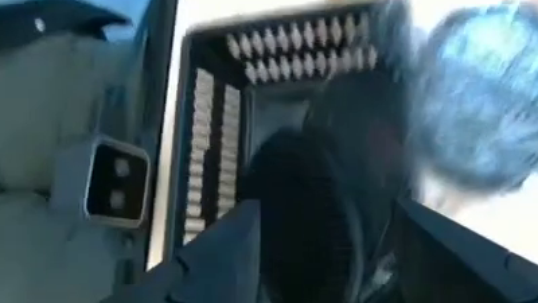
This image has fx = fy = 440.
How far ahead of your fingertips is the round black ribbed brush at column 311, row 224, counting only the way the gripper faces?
roughly 77 mm

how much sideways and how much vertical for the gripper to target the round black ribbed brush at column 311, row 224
left by 2 mm, down by 51 mm

